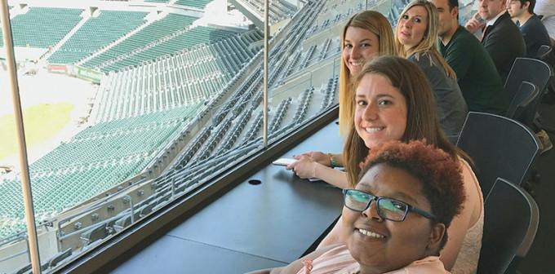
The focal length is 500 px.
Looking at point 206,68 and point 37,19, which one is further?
point 206,68

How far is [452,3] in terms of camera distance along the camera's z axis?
7.70ft

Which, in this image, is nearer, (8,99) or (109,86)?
(8,99)

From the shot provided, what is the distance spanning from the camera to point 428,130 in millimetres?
1044

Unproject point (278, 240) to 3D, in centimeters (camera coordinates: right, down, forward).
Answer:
(0, 26, 126)

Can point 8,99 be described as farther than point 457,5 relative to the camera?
No

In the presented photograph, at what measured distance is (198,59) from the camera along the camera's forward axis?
178 inches

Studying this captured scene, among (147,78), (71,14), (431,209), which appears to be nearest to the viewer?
(431,209)

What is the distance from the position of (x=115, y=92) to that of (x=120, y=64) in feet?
1.14

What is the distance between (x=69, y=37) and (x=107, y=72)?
1815 millimetres

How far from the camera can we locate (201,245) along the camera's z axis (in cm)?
123

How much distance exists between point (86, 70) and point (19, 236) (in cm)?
191

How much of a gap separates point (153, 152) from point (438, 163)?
112 inches

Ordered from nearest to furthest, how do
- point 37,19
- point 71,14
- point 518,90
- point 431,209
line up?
point 431,209 → point 37,19 → point 518,90 → point 71,14

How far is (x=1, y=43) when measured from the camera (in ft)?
3.18

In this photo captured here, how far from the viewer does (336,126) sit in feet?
7.60

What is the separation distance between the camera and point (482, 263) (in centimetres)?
91

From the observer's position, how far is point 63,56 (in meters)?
2.39

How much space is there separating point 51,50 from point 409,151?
180 centimetres

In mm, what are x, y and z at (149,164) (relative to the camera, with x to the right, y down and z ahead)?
(-786, 168, 3100)

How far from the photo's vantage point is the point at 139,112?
16.3ft

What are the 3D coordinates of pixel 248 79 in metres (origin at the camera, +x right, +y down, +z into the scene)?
(-0.16, -0.32, 2.78)

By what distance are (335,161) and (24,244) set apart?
0.96 m
